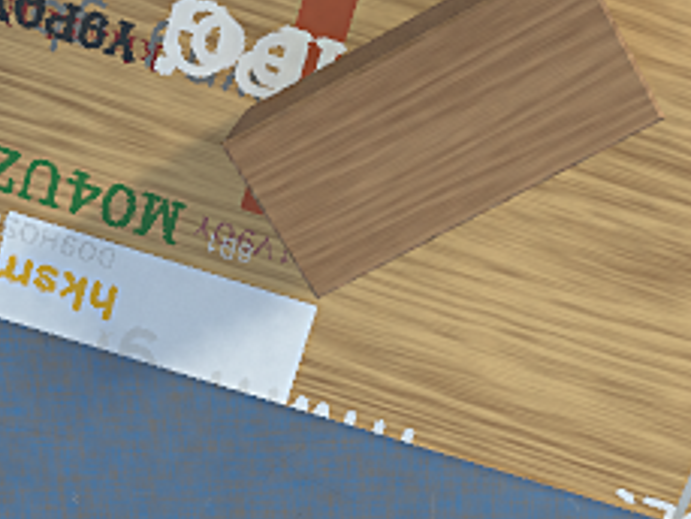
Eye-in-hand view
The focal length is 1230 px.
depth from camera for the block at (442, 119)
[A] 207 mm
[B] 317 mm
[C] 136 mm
B
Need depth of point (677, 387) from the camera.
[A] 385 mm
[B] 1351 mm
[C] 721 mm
A
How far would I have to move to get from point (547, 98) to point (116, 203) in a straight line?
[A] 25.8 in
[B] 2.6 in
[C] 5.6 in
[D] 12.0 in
C
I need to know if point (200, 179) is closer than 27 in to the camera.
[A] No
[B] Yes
B
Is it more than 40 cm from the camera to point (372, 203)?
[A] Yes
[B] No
B
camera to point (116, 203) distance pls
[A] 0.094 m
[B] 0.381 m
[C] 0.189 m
B
